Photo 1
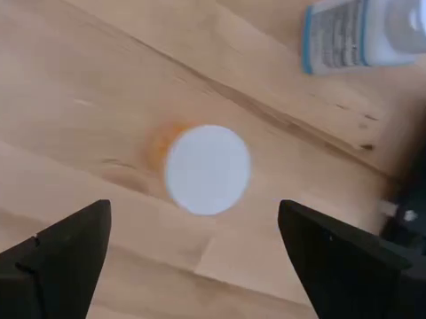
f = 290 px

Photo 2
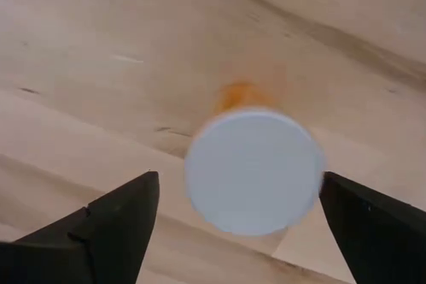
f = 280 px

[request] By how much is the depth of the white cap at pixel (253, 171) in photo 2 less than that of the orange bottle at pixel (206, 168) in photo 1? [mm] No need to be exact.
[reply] 53 millimeters
